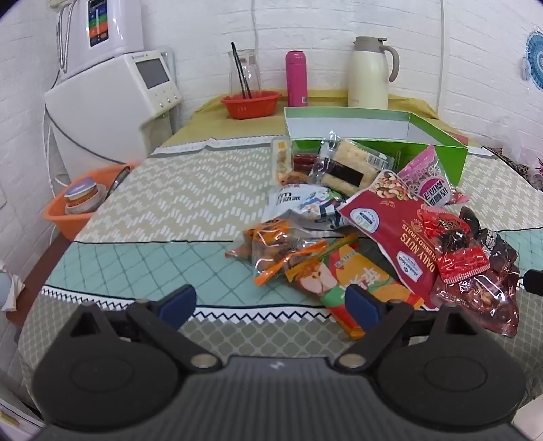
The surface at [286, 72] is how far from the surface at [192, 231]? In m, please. It's about 0.619 m.
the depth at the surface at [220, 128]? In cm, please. The surface at [220, 128] sits about 60.4 cm away.
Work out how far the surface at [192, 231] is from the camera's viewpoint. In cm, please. Its depth is about 27.9 cm.
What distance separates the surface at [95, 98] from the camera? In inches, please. Estimated at 20.7 in.
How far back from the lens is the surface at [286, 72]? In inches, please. The surface at [286, 72] sits about 26.1 in away.
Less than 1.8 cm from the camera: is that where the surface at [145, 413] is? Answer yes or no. no
